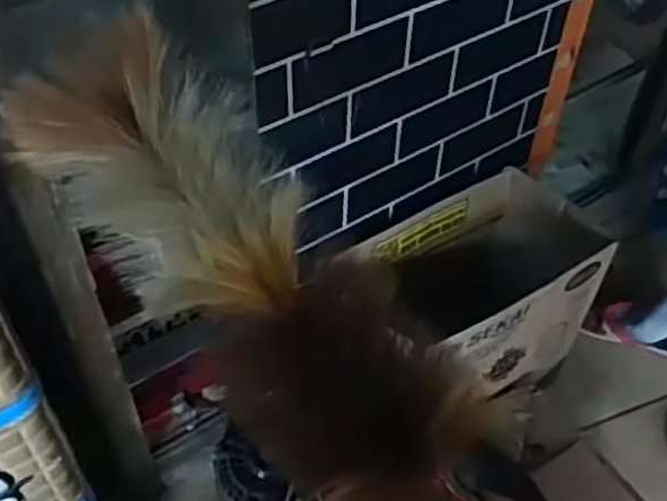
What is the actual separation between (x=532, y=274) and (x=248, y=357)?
0.71 m

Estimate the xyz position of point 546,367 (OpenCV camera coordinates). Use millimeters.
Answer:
(308, 169, 1133)

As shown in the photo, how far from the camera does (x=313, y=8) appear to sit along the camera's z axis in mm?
748

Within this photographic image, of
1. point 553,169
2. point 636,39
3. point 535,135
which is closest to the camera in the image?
point 535,135

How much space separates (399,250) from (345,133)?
0.752 ft

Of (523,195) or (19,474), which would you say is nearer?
(19,474)

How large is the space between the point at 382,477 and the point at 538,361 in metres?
0.68

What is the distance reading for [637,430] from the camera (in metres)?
1.20

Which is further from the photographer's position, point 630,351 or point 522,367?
point 630,351

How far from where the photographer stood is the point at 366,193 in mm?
998

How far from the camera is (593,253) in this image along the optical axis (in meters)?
1.04

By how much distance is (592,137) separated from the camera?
1547mm

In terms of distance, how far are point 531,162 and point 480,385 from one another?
402 mm

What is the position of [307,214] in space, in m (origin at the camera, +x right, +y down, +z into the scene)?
(-0.030, -0.043, 0.946)

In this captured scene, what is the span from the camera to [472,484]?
20.08 inches

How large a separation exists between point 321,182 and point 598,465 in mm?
499

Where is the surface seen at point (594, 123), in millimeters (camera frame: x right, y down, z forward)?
(508, -247, 1528)

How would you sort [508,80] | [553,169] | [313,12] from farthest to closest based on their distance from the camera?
[553,169]
[508,80]
[313,12]

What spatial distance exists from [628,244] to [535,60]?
0.66m

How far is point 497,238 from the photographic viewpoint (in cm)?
114.8

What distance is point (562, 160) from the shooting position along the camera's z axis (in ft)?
5.27

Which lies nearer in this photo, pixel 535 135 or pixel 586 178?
pixel 535 135

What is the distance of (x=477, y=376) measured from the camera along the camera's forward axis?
1019 millimetres
